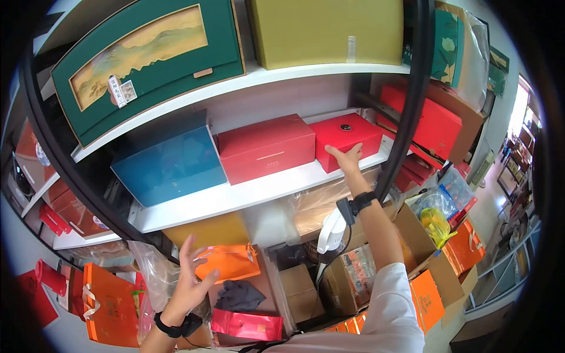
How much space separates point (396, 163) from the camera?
564 millimetres

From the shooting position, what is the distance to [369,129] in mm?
548

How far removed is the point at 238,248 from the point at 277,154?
29.2 centimetres

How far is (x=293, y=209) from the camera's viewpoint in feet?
1.979

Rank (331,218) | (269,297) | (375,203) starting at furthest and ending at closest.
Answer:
(331,218)
(269,297)
(375,203)

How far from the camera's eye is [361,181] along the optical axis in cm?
39.8

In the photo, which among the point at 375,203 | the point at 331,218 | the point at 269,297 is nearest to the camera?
the point at 375,203

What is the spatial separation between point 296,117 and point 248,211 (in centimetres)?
44.9

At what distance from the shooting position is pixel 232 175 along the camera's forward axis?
0.543 meters

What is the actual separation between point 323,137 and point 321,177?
12.7 cm

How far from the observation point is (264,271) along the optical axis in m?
0.549

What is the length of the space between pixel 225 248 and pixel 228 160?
25.0 cm

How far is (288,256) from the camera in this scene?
1220 mm

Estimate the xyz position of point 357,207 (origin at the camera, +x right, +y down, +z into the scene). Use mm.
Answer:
(207, 77, 390)

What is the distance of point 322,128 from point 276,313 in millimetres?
604

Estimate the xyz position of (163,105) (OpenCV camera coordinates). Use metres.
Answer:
(-0.195, -0.126, 0.269)

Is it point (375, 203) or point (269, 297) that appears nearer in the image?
point (375, 203)

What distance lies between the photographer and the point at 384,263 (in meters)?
0.298

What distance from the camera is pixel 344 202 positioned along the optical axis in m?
0.417

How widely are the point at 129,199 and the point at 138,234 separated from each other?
0.178m

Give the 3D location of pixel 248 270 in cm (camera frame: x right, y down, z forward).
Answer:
(-7.0, 29.6, 50.0)
